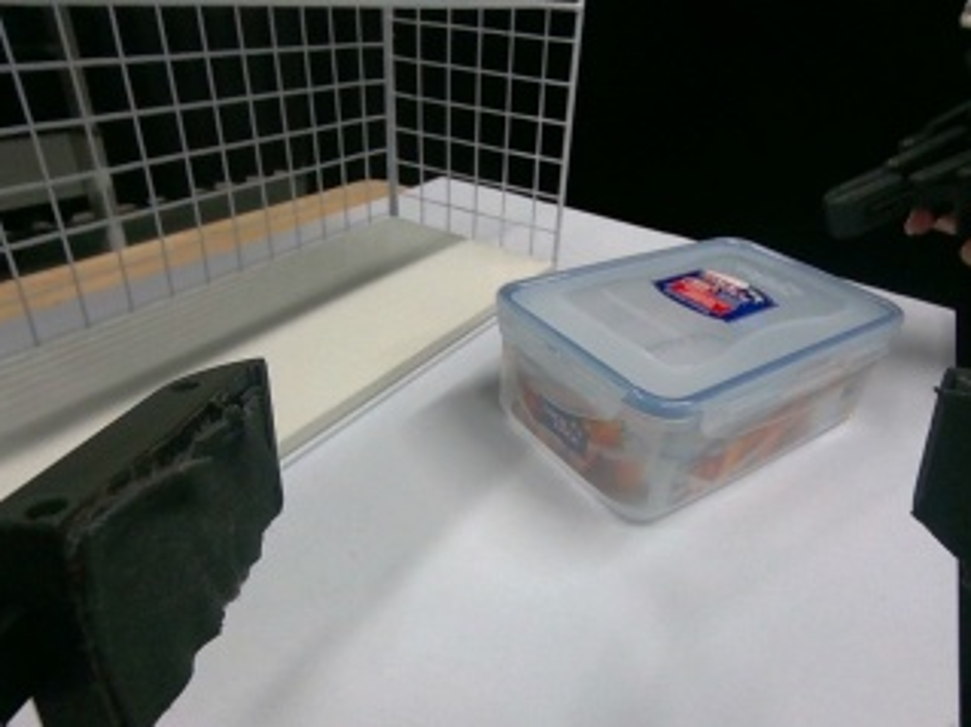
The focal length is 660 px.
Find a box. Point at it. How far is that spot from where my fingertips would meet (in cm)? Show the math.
Where the fingertips would meet: pixel (592, 409), depth ≈ 11.4 cm
Box: pixel (698, 366), depth ≈ 27.6 cm
Ahead = object depth - fingertip depth = 27.6 - 11.4 = 16.2 cm
Right of the fingertips ≈ 5.8 cm
Down from the fingertips ≈ -0.7 cm
Total distance = √(ahead² + right² + down²) = √(16.2² + 5.8² + (-0.7)²) = 17.2 cm
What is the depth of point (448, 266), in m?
0.474
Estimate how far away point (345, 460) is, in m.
0.305
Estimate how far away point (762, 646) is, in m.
0.237
